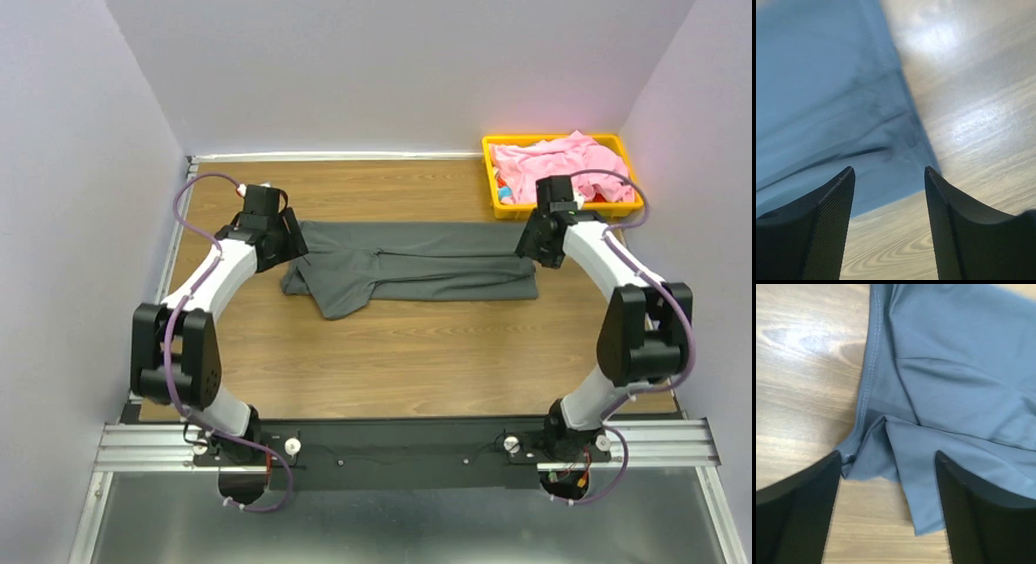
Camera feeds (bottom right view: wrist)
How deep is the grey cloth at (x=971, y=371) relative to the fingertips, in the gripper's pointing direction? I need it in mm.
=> 112 millimeters
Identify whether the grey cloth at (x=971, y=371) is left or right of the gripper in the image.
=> Right
